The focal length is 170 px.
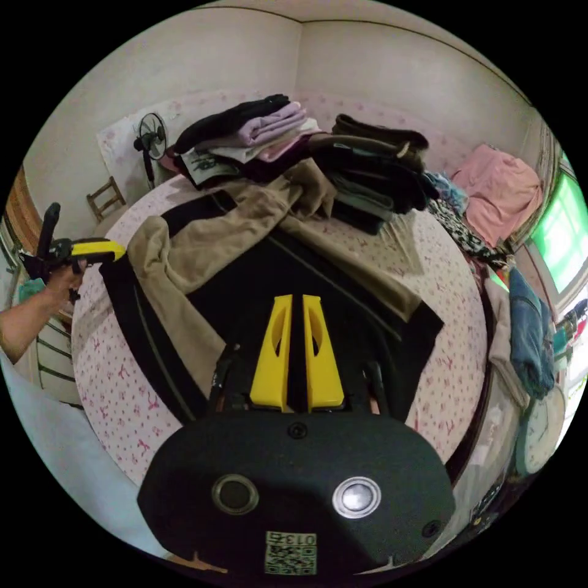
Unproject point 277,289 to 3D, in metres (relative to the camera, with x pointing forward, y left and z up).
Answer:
(0.289, 0.028, 0.015)

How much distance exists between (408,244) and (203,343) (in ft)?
1.749

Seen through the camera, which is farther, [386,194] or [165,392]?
[386,194]

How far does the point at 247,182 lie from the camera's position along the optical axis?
1.643 ft

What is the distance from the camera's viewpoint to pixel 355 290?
11.67 inches

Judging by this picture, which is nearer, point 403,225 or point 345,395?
point 345,395

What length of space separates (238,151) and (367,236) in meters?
0.425

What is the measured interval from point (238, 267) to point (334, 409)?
29.6 centimetres

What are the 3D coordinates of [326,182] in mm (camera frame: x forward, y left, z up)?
(314, -71, 249)

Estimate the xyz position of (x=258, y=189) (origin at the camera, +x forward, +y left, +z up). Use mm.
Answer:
(385, 90, 280)

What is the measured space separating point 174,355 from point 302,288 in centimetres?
23.9

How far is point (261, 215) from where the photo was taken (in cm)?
34.9

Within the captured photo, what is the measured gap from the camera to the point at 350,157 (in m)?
0.269

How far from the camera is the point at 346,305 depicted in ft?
0.924

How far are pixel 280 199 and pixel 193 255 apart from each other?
22.2 cm

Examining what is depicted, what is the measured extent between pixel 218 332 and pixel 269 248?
7.42 inches

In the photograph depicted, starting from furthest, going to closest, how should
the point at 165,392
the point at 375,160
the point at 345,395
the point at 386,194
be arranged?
1. the point at 386,194
2. the point at 375,160
3. the point at 165,392
4. the point at 345,395

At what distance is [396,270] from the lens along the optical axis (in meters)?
0.347

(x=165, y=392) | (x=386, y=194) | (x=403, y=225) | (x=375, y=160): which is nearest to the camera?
(x=165, y=392)

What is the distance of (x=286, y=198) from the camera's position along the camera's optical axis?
0.349 meters

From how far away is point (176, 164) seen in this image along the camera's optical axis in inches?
17.91

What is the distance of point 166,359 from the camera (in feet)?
0.704

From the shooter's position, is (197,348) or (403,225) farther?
(403,225)
